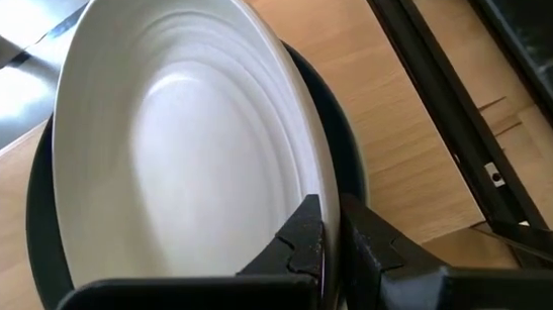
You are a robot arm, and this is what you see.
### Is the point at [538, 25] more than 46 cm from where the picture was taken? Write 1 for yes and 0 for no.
0

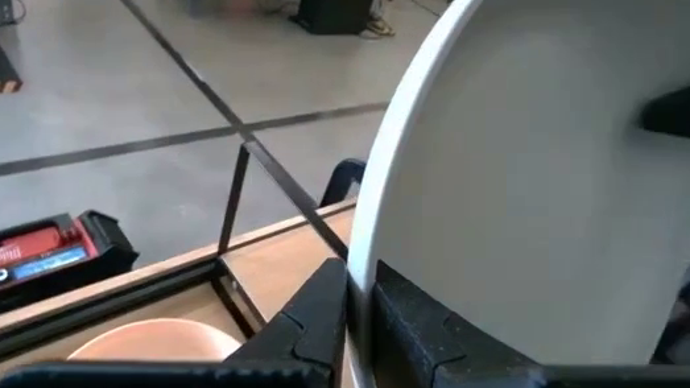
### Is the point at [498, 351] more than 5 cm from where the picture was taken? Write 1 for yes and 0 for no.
1

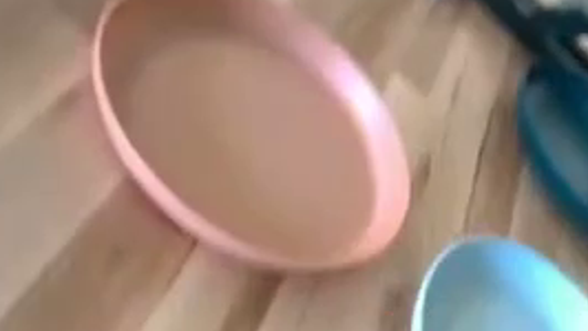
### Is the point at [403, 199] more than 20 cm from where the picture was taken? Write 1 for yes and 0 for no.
1

